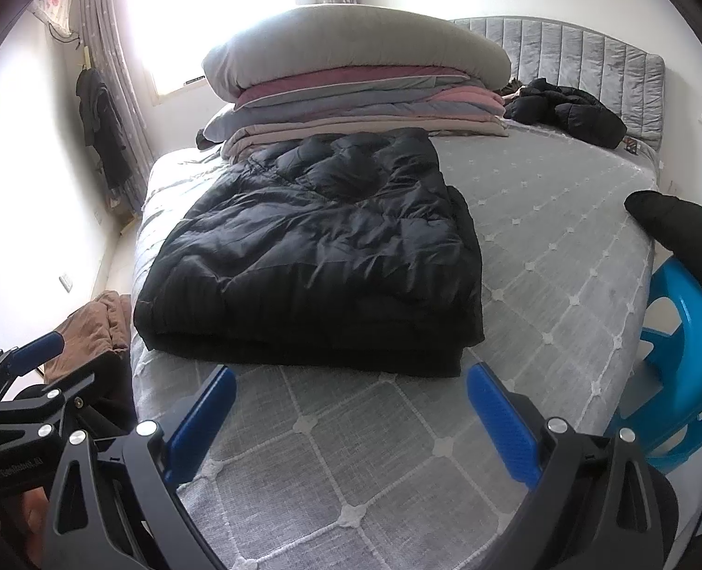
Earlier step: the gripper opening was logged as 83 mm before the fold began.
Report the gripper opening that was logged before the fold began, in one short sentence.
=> The gripper opening was logged as 83 mm.
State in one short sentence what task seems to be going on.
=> A padded garment seems to be being folded on a bed.
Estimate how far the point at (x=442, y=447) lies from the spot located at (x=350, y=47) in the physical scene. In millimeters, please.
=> It comes to 811 mm.
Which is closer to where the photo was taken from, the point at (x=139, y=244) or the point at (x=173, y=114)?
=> The point at (x=139, y=244), it seems.
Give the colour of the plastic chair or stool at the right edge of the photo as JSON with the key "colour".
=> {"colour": "blue"}
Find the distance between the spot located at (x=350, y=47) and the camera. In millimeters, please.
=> About 552 mm.
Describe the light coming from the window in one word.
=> Bright
